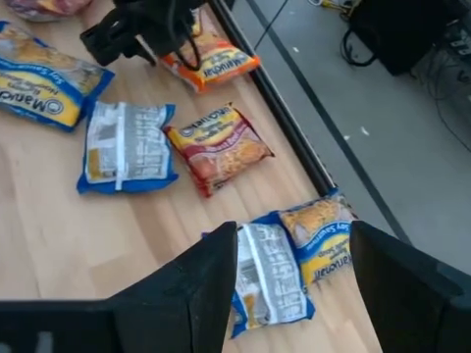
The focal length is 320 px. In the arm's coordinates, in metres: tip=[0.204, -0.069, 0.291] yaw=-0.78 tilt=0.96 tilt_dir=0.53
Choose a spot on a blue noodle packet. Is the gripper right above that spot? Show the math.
Blue noodle packet: at (127, 160)
Going straight down, the gripper lands at: (179, 331)
Gap right in the picture ≈ -0.096 m
Gap up in the picture ≈ 0.179 m
Picture right, in the arm's axes = (cos(yaw), sin(yaw)) = (cos(-0.78), sin(-0.78)) = (0.711, -0.703)
Picture up, in the arm's axes = (-sin(yaw), cos(yaw)) = (0.703, 0.711)
Move = gap right × picture right + gap up × picture up = -0.096 × (0.711, -0.703) + 0.179 × (0.703, 0.711) = (0.058, 0.195) m
Goal = tip + move = (0.204, -0.069) + (0.058, 0.195) = (0.262, 0.126) m
Distance to move = √(0.058² + 0.195²) = 0.203 m
Lined up (within 0.02 m)? 0.203 ≥ 0.02, so no
